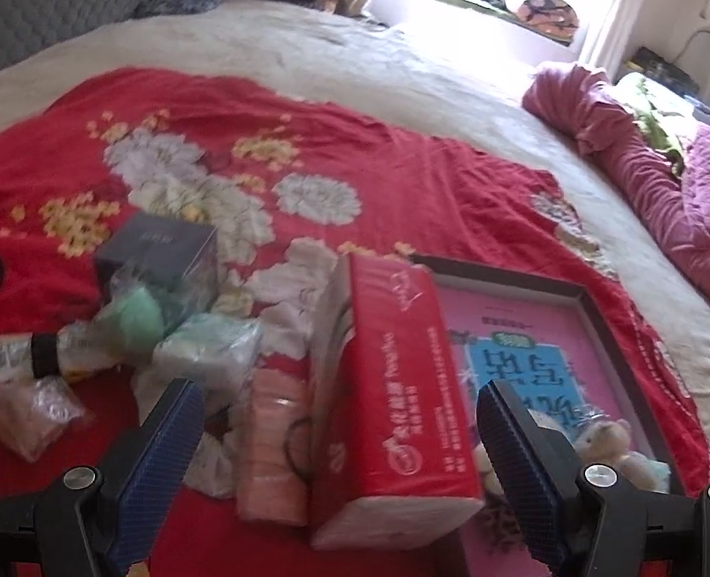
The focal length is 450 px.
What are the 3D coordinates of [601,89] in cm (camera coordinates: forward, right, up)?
(99.9, 66.9, 52.6)

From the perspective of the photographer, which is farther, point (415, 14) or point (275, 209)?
point (415, 14)

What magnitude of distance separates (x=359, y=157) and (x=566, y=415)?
1.470ft

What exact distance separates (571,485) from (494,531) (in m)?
0.215

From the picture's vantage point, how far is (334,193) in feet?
1.773

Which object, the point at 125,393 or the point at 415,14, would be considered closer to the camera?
the point at 125,393

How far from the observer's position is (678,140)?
3.106 ft

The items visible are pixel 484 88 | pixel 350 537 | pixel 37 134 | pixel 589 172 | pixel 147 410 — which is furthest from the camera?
pixel 484 88

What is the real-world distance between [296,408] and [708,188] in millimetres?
1004

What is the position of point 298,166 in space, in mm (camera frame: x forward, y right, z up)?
(570, -74, 159)

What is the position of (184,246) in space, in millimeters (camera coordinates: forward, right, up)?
(312, -124, 30)

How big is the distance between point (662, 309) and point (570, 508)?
637 millimetres

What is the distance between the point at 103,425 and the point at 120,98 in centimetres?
53.1

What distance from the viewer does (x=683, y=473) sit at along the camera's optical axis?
1.071ft

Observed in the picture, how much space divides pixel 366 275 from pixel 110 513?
24.2 centimetres

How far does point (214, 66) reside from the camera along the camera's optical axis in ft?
2.639

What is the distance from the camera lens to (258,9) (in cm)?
141.8

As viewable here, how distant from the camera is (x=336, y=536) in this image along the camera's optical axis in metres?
0.218

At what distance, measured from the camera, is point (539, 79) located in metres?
1.102

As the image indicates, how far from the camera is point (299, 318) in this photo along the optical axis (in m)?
0.367

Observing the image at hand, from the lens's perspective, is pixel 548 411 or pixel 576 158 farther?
pixel 576 158

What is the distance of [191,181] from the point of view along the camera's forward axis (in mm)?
492

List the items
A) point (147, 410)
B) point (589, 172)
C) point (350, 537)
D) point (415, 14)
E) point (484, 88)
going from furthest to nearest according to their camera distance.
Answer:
point (415, 14)
point (484, 88)
point (589, 172)
point (147, 410)
point (350, 537)
